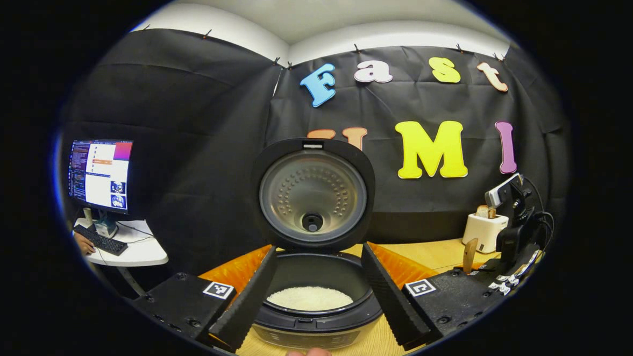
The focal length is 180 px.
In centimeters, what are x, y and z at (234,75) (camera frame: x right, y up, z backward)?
(-50.0, 69.5, -75.9)

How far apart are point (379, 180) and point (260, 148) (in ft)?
2.387

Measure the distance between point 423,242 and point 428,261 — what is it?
0.200m

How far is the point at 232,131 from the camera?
0.838 meters

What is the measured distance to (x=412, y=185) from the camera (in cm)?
65.7

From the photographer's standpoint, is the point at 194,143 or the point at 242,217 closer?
the point at 194,143

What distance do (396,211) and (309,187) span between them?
0.538 metres

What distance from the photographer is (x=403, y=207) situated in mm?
666

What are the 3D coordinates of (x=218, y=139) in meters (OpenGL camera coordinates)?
(-0.519, 0.226, -0.772)

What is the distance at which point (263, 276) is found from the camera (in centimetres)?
10.0

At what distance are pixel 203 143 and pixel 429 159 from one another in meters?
1.068

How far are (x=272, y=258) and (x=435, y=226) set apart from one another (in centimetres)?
77.3

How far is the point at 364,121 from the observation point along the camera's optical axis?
0.786 m

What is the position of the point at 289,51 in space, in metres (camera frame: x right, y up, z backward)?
(-0.358, 1.777, -1.553)

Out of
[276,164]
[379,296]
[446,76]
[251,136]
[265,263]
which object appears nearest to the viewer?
[379,296]

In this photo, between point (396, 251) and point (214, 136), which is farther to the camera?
point (214, 136)

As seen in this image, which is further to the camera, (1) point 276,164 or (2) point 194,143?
(2) point 194,143

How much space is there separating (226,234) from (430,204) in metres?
1.039

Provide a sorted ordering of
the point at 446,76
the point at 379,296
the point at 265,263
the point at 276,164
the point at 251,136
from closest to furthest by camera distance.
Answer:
the point at 379,296
the point at 265,263
the point at 276,164
the point at 446,76
the point at 251,136

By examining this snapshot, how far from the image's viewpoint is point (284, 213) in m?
0.326

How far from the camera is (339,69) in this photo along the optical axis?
2.880 feet

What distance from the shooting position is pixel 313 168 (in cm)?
29.4

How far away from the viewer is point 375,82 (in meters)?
0.759
